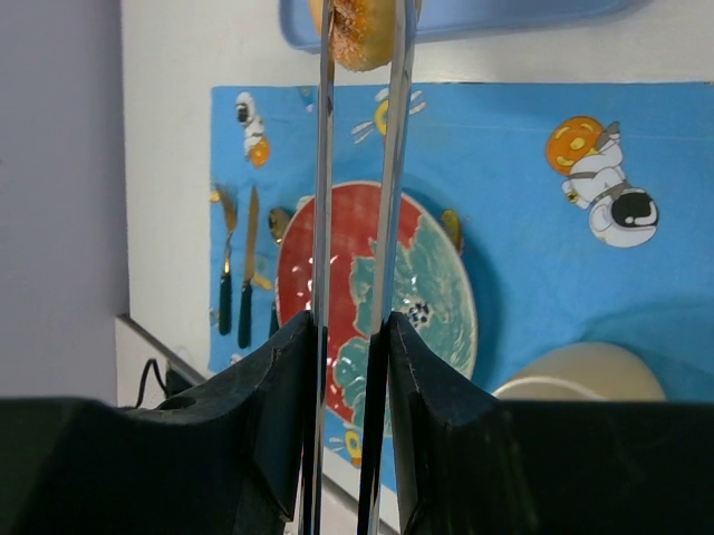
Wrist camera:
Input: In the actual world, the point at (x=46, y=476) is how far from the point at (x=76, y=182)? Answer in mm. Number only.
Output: 797
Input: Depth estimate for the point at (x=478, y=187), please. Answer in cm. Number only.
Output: 31.2
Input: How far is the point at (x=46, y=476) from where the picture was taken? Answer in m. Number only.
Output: 0.031
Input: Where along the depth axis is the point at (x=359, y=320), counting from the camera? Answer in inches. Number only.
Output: 15.5
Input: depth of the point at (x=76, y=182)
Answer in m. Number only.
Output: 0.683
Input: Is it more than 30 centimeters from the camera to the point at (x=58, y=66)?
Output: Yes.
